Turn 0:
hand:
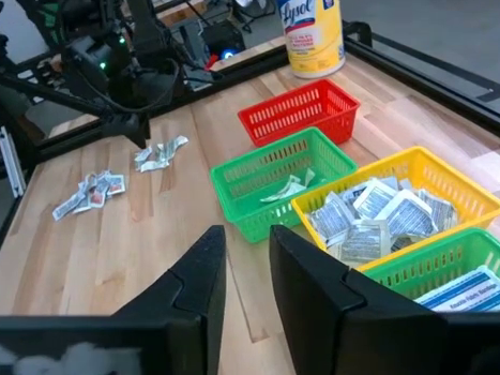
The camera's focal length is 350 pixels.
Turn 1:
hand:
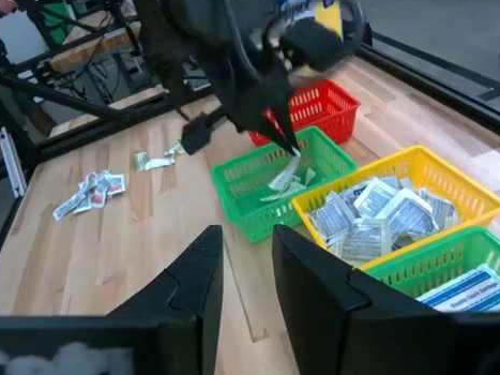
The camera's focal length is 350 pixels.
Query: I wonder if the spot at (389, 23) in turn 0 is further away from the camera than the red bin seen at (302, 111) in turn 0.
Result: yes
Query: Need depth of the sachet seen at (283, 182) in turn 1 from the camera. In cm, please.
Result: approximately 44.9cm
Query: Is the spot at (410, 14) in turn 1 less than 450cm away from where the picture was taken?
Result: yes
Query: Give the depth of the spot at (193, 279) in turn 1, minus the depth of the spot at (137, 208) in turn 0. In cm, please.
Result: -46.0cm
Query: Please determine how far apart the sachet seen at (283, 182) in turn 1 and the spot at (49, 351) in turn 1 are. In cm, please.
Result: approximately 42.1cm
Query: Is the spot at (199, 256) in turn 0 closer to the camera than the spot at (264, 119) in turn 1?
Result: yes
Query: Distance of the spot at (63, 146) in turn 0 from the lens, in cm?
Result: approximately 75.0cm
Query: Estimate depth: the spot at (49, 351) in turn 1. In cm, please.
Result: approximately 3.3cm
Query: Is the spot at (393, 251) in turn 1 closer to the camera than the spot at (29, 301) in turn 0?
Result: yes
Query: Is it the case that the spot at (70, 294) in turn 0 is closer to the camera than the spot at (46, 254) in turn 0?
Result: yes
